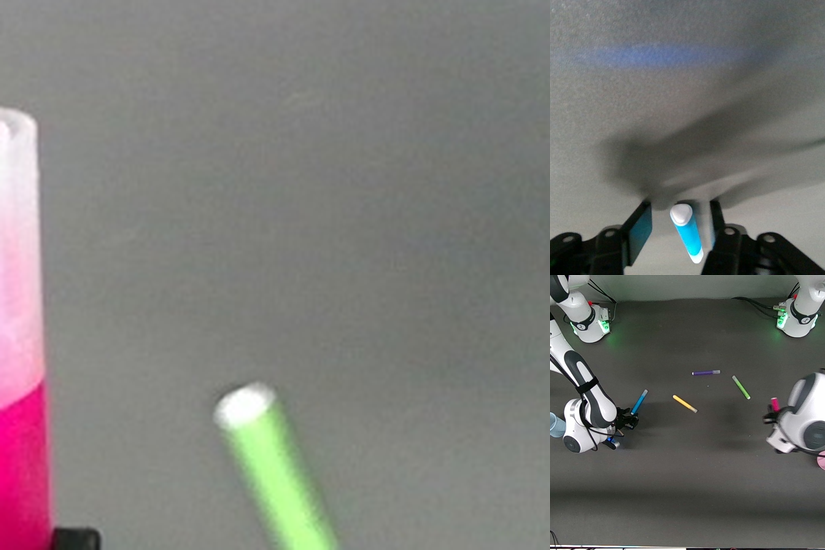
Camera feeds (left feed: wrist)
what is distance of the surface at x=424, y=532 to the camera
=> Approximately 455 mm
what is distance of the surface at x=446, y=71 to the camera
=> Approximately 329 mm
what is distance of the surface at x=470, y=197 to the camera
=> Approximately 357 mm
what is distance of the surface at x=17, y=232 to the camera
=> Approximately 119 mm
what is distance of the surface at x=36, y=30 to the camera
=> Approximately 317 mm
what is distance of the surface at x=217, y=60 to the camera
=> Approximately 325 mm
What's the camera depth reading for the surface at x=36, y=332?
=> Approximately 129 mm
